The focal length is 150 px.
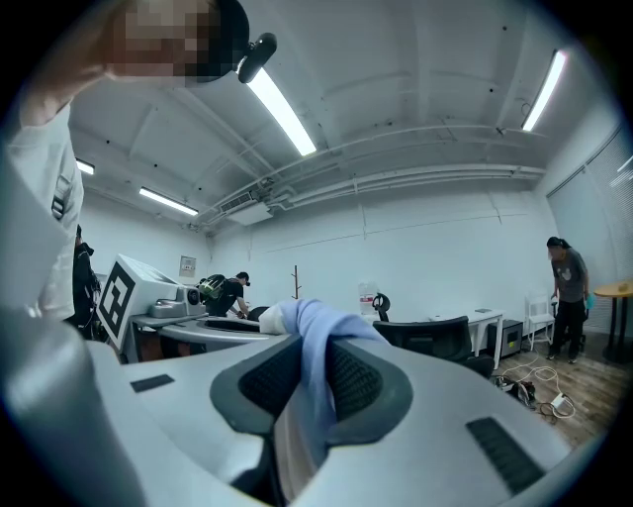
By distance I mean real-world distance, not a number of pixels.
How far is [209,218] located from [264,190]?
76.28 inches

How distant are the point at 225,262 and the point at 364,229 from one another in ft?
11.223

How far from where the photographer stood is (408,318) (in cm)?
187.5

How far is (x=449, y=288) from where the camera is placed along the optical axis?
171.0 centimetres

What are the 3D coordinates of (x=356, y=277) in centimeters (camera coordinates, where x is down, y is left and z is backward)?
(32.7, -60.8, -225.4)

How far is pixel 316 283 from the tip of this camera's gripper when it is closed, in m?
2.405

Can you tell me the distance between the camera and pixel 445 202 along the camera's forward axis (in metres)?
1.899

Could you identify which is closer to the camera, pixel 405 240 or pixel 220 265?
pixel 405 240

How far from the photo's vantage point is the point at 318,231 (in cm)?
264.1

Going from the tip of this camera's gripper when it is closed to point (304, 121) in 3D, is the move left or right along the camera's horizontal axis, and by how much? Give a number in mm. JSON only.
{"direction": "left", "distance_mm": 182}

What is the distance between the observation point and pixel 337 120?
179.9 cm

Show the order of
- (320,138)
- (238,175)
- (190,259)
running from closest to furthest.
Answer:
(320,138)
(238,175)
(190,259)

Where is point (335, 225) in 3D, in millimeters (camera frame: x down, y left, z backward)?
(-543, -321, -2541)

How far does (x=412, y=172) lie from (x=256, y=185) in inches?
104.56

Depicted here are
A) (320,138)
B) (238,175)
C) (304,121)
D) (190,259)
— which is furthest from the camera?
(190,259)

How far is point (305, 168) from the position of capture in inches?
92.17

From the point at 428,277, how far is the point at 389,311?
2.492ft

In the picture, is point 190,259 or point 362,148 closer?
point 362,148

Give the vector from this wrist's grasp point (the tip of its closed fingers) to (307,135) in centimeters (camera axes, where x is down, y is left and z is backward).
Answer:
(-128.3, 9.5, -116.2)

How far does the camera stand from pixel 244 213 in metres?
2.695

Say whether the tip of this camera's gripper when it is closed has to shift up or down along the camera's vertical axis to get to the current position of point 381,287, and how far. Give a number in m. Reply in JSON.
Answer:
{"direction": "down", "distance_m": 0.407}

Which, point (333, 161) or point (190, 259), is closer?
point (333, 161)

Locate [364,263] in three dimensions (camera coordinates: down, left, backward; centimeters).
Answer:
(11.2, -73.0, -224.7)

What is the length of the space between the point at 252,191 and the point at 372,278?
2.446 m

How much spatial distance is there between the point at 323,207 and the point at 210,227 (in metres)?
3.228

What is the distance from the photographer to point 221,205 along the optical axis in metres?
2.572

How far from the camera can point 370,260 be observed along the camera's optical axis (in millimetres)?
2222
